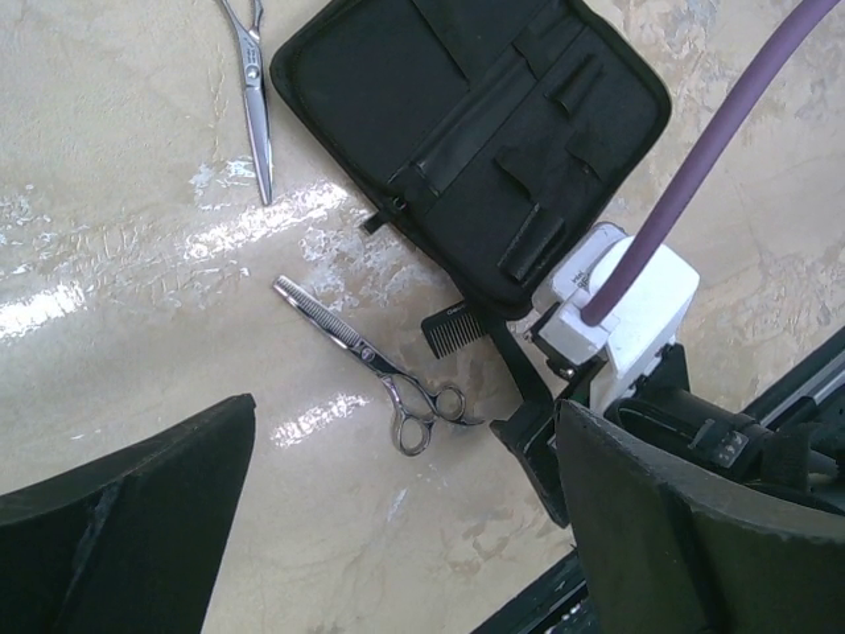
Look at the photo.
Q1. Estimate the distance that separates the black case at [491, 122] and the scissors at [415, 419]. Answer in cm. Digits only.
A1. 20.1

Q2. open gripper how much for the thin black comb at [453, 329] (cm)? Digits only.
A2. 3.8

